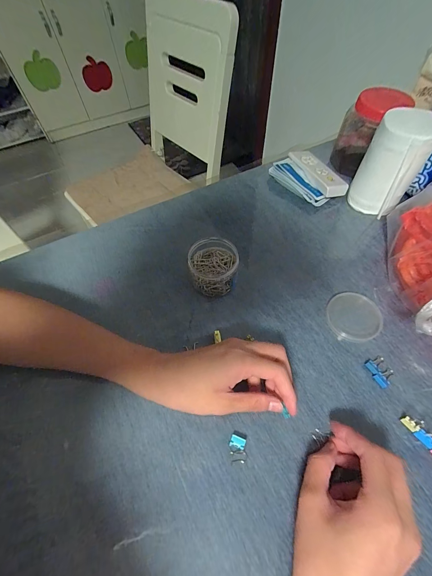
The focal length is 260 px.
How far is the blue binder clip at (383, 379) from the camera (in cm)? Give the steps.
Opposite edges: (372, 375), (392, 375)
Real size ≈ 2.4 cm
Size in the image = 392 - 372 = 20 px
Distance = focal length · real size / size in the image = 260 · 2.4 / 20 = 31.2 cm
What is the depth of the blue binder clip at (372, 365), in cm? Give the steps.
Opposite edges: (368, 371), (382, 357)
Real size ≈ 2.4 cm
Size in the image = √((382 - 368)² + (371 - 357)²) = 20 px
Distance = focal length · real size / size in the image = 260 · 2.4 / 20 = 31.2 cm
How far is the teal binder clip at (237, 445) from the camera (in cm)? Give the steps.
Opposite edges: (237, 431), (236, 462)
Real size ≈ 3.3 cm
Size in the image = √((237 - 236)² + (462 - 431)²) = 31 px
Distance = focal length · real size / size in the image = 260 · 3.3 / 31 = 27.7 cm
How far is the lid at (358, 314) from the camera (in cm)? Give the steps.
Opposite edges: (326, 317), (382, 317)
Real size ≈ 7.5 cm
Size in the image = 382 - 326 = 56 px
Distance = focal length · real size / size in the image = 260 · 7.5 / 56 = 34.8 cm
